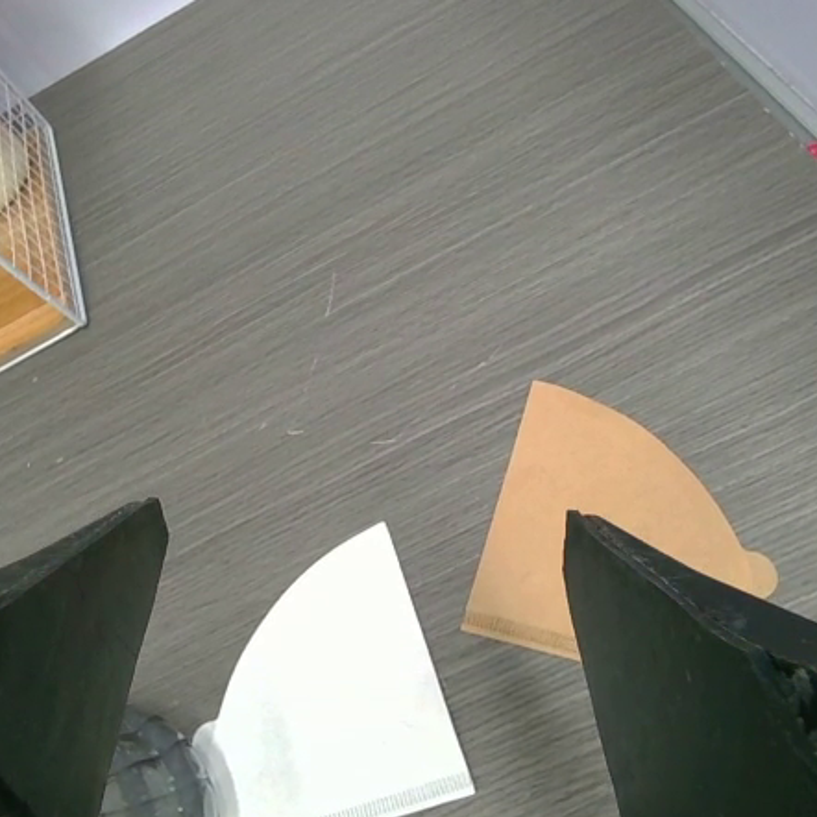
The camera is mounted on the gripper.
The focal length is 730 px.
what depth is the white paper filter seen at (329, 740) at
Measure in cm. Roughly is fine. Leave out the unit.
=> 30
what depth is the brown paper filter seen at (581, 457) at
Measure in cm. Roughly is fine. Leave out the unit.
=> 32
Horizontally speaking, is the brown paper filter seen at (581, 457) right of the tool tip? (yes/no)
=> Yes
quick check: the white paper filter seen at (329, 740) left or right of the tool tip
=> left
